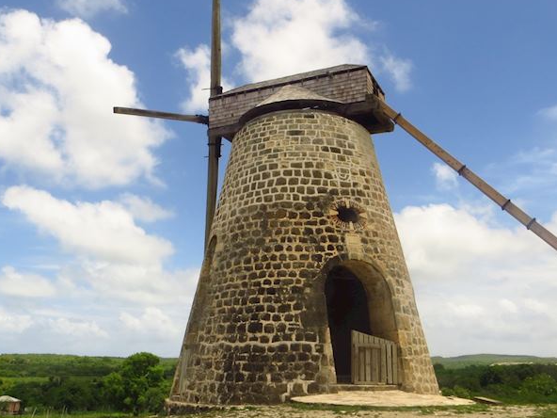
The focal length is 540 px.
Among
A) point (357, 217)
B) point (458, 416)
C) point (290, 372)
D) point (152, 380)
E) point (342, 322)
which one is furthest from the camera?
point (152, 380)

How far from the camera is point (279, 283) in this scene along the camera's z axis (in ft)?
41.0

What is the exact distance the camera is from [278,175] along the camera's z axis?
13.8 meters

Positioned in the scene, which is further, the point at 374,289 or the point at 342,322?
the point at 342,322

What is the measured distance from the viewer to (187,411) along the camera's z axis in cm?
1212

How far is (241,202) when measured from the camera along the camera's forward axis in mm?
13967

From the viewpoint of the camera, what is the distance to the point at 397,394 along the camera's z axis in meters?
11.9

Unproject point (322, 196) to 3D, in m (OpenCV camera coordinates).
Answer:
(1.09, -0.32, 13.59)

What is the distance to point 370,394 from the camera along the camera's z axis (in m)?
11.7

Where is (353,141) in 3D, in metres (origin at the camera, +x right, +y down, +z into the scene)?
(2.03, -1.84, 14.80)

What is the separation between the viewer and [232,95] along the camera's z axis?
1682 centimetres

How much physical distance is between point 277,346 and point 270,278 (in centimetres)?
158

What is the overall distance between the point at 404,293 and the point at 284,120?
545 cm

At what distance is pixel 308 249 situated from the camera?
12.9 meters

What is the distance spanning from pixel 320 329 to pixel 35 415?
36.2m

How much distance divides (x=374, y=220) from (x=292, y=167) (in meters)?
2.52

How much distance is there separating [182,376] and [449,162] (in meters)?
9.37

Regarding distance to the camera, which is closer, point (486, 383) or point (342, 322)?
point (342, 322)

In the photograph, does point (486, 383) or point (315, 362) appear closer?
point (315, 362)

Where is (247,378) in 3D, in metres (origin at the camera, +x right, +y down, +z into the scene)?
(-0.67, 3.67, 11.72)

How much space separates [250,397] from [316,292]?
8.95 feet

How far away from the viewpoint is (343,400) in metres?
10.9

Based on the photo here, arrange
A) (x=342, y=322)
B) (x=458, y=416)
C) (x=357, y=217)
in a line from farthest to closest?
(x=342, y=322), (x=357, y=217), (x=458, y=416)
